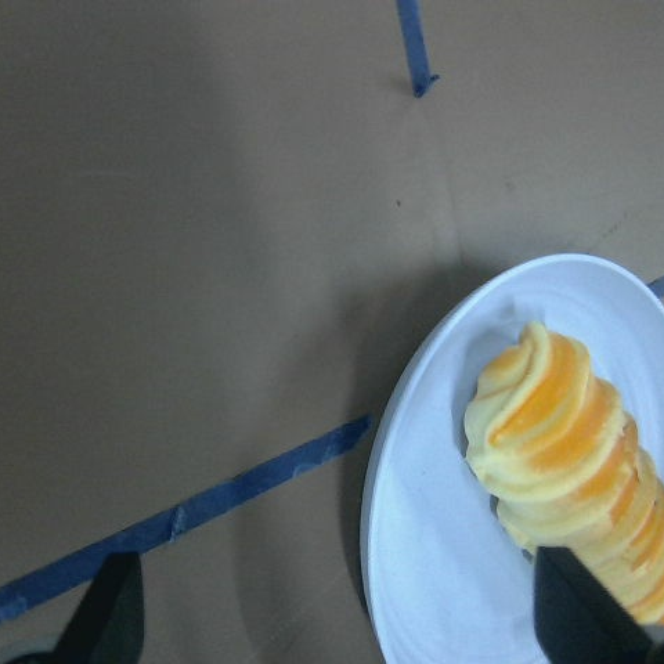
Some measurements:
> What vertical direction in the picture is the bread from the plate at column 447, row 580, up or down?
up
> With the bread as reference, answer right or left: where is the plate at column 447, row 580 in the image?
left
> Is the bread more than 100 mm wide from edge to edge? Write 1 for yes and 0 for no.
0
